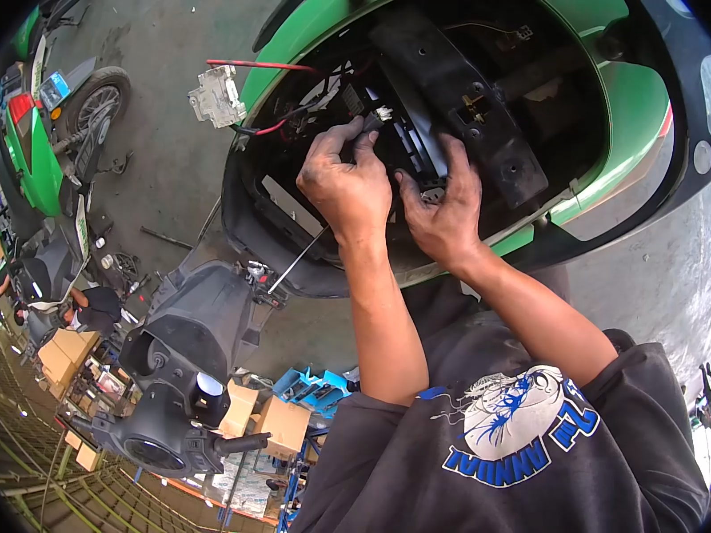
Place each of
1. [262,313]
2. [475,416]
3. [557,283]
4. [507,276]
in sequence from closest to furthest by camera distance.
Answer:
[475,416], [507,276], [557,283], [262,313]

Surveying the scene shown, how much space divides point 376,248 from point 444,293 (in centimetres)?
33.3

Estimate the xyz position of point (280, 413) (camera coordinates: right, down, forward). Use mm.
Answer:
(-668, 1296, 2124)

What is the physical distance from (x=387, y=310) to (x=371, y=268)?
0.051 meters

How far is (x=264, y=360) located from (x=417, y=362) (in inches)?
74.56

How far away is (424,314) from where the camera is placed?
52.2 centimetres

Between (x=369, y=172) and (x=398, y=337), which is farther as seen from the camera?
(x=398, y=337)

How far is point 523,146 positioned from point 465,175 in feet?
0.226

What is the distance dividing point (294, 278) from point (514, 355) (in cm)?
45.7

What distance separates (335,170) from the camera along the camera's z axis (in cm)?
23.0

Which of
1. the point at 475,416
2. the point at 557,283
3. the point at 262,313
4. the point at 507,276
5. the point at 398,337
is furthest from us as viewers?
the point at 262,313

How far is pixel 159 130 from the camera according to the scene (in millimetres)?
1022

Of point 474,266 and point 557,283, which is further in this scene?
point 557,283

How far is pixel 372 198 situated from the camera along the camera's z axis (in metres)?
0.244

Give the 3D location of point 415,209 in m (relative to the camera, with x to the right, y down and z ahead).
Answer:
(0.061, -0.058, 0.272)

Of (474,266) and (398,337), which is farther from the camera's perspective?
(398,337)

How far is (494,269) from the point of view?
256 millimetres

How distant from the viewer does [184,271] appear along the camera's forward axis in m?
0.921

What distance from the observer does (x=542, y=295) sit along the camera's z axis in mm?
239

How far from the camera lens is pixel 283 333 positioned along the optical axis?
5.724 feet

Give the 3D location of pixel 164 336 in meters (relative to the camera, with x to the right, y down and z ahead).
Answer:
(-0.562, 0.200, 0.647)

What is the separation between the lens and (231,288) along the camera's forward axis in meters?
0.920

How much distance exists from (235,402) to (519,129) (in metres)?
2.431
